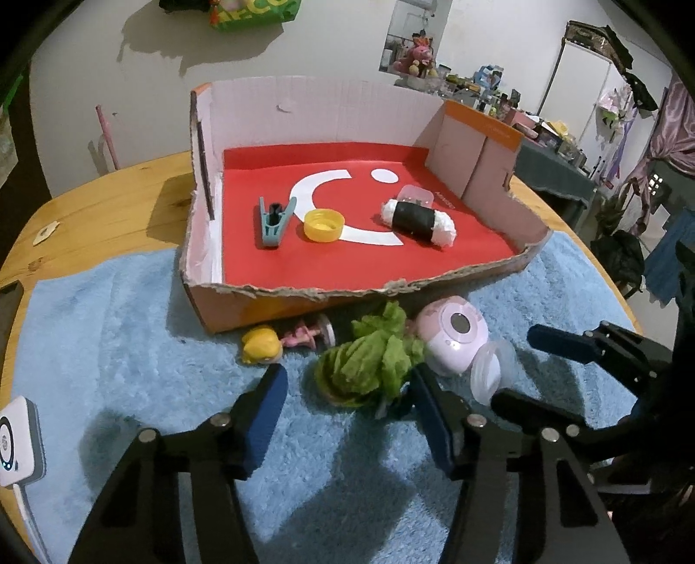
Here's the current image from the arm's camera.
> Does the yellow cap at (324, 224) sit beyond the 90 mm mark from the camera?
Yep
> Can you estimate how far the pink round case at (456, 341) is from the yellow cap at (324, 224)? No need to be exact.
Around 133 mm
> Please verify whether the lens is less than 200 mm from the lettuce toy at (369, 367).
Yep
